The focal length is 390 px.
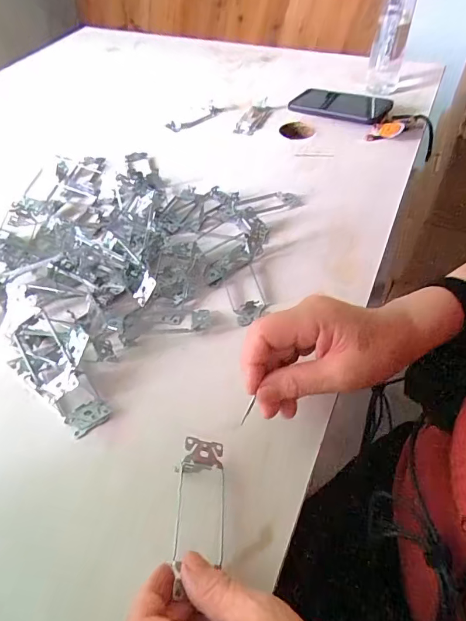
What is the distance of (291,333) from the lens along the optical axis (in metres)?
0.280

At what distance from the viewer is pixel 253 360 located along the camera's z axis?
0.934ft

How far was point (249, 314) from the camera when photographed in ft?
1.359

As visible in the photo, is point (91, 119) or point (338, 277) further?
point (91, 119)

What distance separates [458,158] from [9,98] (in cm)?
99.4

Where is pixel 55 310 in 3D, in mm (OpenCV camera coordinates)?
(-185, 0, 410)

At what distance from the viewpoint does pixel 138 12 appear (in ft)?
5.478

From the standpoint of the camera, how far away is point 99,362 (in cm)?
38.7

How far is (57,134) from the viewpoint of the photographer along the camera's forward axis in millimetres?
974

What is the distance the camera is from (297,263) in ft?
1.504

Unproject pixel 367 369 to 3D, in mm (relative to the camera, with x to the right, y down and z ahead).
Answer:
(98, 42, 280)

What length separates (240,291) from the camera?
433 millimetres

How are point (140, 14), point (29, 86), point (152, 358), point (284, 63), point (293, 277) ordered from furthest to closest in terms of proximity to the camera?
1. point (140, 14)
2. point (29, 86)
3. point (284, 63)
4. point (293, 277)
5. point (152, 358)

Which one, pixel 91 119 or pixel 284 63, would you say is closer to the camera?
pixel 284 63

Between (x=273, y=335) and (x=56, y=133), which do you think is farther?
(x=56, y=133)

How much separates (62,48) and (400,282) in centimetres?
99.0

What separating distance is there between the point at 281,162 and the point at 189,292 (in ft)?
0.950

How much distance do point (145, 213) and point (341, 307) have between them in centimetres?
29.5

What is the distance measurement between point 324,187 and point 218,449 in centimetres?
39.8

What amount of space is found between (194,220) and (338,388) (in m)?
0.320

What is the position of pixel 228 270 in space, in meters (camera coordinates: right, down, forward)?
(-0.006, -0.046, 0.453)

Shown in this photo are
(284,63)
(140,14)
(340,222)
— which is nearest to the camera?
(340,222)

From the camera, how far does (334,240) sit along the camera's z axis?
0.485 meters
